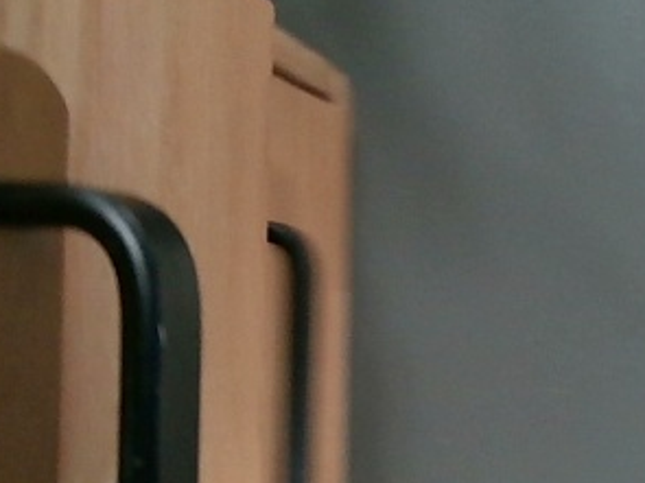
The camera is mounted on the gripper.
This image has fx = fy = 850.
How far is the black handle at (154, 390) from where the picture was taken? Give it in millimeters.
Estimated at 134 mm.
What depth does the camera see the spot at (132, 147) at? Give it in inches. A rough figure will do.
Roughly 8 in.
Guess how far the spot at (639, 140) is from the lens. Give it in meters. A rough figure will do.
Around 0.35 m.
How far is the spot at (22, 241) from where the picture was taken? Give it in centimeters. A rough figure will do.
Approximately 16 cm.
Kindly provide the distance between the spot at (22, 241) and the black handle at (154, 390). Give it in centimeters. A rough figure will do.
The distance is about 5 cm.
